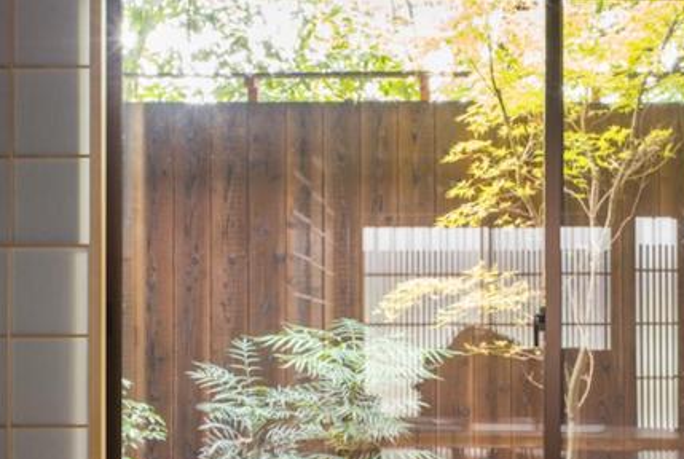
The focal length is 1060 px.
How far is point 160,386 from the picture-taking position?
5037 millimetres

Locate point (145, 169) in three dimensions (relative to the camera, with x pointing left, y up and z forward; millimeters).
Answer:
(925, 276, 5160)

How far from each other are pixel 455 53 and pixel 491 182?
0.62 meters

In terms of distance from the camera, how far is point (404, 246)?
496cm

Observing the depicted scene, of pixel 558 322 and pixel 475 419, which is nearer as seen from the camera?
pixel 558 322

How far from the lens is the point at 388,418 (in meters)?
4.86

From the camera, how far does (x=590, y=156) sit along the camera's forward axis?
443 cm

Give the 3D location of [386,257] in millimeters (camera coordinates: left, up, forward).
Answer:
(-213, -134, 4973)

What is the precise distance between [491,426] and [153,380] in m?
1.61

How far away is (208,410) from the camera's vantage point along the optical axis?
498cm

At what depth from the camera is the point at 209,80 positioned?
16.9 ft

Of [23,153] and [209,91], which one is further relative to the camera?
[209,91]

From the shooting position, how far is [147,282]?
511cm

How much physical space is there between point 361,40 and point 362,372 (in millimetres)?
1577

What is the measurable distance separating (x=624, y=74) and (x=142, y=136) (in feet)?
7.45

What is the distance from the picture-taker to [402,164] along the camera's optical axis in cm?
504

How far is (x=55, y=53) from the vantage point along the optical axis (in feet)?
11.6

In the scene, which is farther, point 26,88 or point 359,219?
point 359,219

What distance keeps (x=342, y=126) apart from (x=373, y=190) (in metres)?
0.34

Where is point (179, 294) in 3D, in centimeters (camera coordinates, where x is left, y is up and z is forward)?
(77, -31, 509)

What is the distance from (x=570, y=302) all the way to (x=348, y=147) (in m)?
1.33
